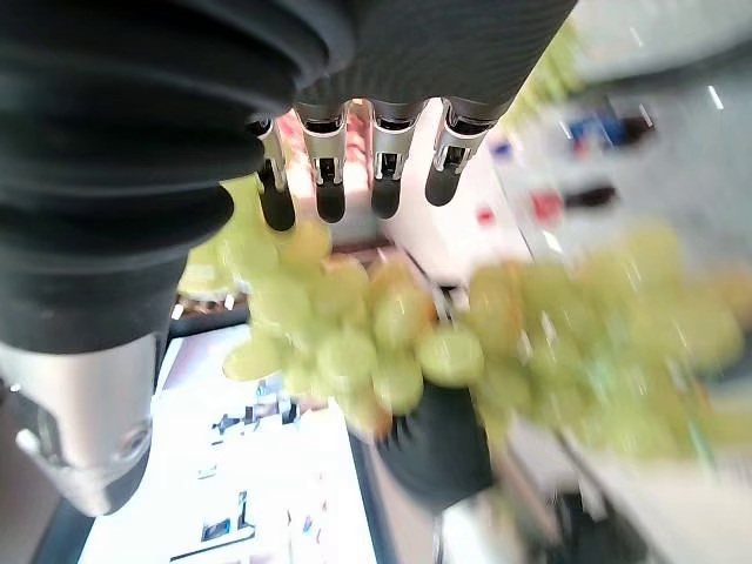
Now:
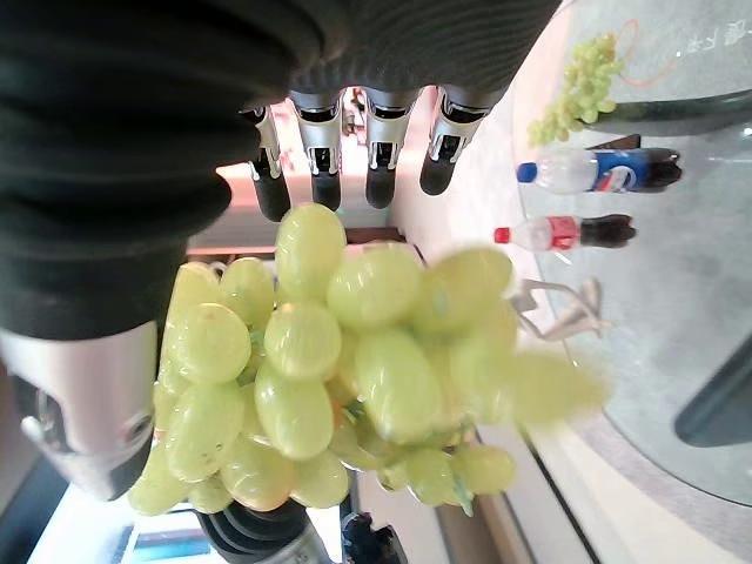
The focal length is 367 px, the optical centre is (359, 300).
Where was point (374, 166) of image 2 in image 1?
moved
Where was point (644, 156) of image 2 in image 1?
[618, 123]
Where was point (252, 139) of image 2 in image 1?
on the gripper
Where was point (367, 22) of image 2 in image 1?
on the gripper
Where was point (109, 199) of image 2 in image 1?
on the gripper
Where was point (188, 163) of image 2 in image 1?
on the gripper
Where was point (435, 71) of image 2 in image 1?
on the gripper
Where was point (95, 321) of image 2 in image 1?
on the gripper
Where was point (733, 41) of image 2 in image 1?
out of view
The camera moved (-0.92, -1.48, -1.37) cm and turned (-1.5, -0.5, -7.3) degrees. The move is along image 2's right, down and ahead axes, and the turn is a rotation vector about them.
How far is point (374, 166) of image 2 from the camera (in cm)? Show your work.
Same point in image 1: it moved, so can't triangulate
Estimated depth ~ 15.8 cm
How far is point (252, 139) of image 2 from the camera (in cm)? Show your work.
Same point in image 1: it moves with the camera, so can't triangulate
Estimated depth ~ 6.8 cm
